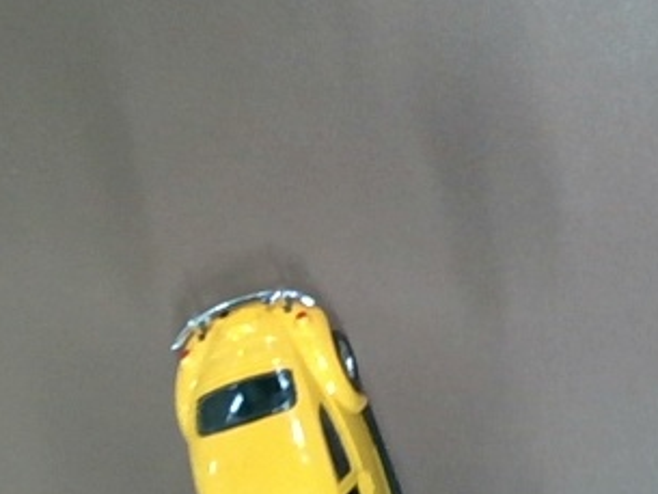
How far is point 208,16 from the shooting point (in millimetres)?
234

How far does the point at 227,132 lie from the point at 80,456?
0.337 ft

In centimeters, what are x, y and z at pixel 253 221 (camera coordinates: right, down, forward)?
(-2.0, -0.7, 23.7)

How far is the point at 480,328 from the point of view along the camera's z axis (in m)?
0.227

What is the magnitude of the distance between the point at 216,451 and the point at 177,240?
0.063m

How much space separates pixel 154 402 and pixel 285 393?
5.6cm

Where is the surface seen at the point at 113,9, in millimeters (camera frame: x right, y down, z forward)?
(-59, -65, 239)

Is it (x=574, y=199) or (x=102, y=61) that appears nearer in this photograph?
(x=574, y=199)

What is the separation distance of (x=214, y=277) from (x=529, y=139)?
9.5 centimetres

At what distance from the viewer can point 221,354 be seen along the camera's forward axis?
219 millimetres

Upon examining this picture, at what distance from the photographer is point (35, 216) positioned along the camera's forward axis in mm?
249

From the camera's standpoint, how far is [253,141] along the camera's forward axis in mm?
235

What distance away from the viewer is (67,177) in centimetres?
24.6

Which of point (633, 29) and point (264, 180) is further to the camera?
point (264, 180)

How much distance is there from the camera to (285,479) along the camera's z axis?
0.205m

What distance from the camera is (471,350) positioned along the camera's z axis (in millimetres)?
228

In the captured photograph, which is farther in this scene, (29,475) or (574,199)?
(29,475)

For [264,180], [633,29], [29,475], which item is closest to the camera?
[633,29]

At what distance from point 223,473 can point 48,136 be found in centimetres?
10.7

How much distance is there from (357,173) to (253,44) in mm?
45

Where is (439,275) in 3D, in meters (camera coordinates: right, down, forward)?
(0.030, 0.008, 0.228)

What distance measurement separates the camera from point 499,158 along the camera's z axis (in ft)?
0.728

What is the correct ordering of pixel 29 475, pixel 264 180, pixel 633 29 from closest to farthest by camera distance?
pixel 633 29
pixel 264 180
pixel 29 475
